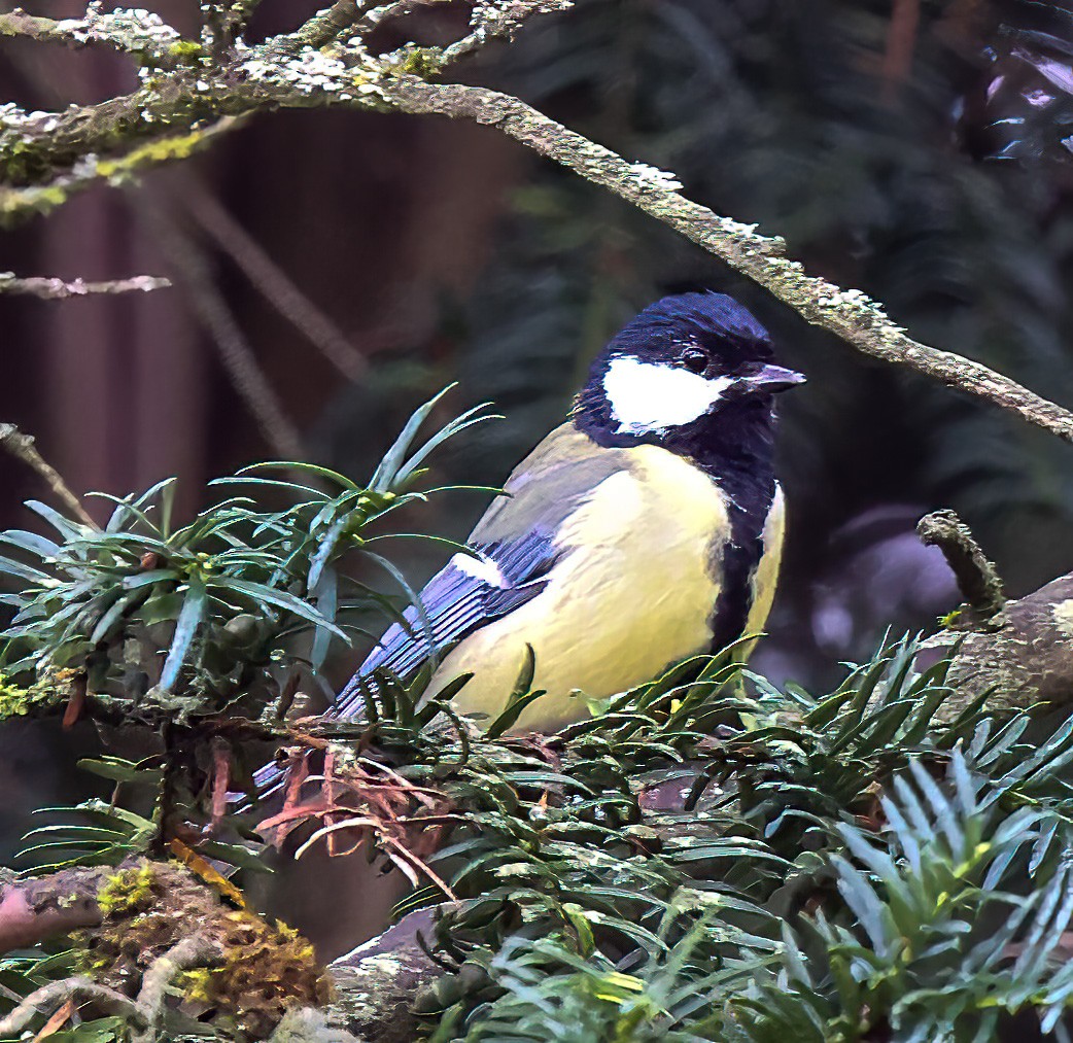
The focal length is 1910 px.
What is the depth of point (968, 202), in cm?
35.7
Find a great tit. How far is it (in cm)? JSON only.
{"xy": [616, 529], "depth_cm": 29.7}
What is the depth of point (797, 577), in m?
0.37
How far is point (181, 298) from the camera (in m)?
0.38
